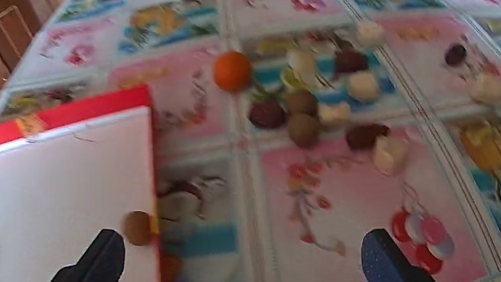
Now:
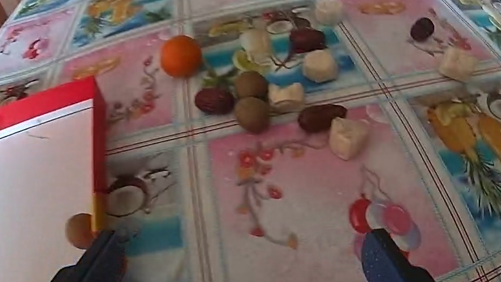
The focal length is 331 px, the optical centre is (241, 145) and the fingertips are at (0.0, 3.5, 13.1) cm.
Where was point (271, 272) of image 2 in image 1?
[320, 276]
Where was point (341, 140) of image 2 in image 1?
[385, 157]
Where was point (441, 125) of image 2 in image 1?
[472, 146]
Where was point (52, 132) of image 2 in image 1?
[100, 136]
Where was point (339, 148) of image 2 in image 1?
[383, 165]
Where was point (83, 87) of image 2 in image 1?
[135, 95]
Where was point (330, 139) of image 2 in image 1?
[375, 155]
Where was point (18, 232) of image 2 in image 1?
[67, 231]
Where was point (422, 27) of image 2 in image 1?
[455, 52]
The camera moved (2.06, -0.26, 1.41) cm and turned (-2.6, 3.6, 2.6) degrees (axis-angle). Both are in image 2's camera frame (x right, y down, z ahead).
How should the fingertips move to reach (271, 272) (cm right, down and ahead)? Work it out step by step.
In image 1: (320, 276)
Lens distortion: too large to triangulate
Estimated depth ≈ 15.9 cm
Right of the camera ≈ 1.5 cm
Down from the camera ≈ 6.4 cm
Offset = (right, down, depth) − fingertips = (1.5, 6.4, 15.9) − (0.0, 3.5, 13.1) = (1.5, 2.9, 2.8) cm
Between the fingers? no
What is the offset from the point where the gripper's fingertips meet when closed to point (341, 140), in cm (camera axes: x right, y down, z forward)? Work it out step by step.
In image 1: (385, 157)
Lens distortion: too large to triangulate
Estimated depth ≈ 18.6 cm
Right of the camera ≈ 5.8 cm
Down from the camera ≈ -0.3 cm
Offset = (right, down, depth) − fingertips = (5.8, -0.3, 18.6) − (0.0, 3.5, 13.1) = (5.8, -3.8, 5.5) cm
Between the fingers? no
